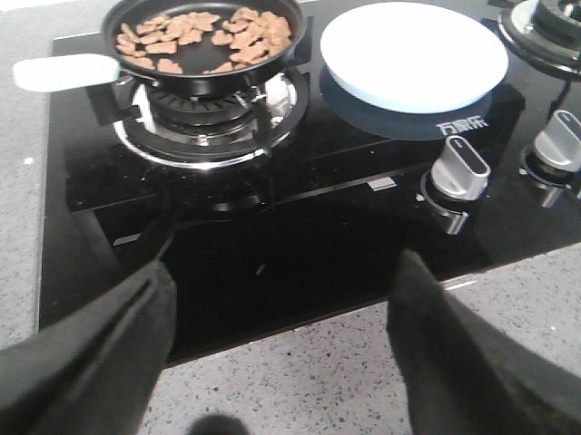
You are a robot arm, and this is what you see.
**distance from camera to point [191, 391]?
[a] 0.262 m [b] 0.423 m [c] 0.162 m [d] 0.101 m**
a

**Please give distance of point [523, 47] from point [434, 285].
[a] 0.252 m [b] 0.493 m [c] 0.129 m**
b

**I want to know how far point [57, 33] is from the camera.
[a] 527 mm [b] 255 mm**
a

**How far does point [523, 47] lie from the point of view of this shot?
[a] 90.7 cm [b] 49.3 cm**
b

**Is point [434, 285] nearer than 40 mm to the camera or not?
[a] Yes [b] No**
b

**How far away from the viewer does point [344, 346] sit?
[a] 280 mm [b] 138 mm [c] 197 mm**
a

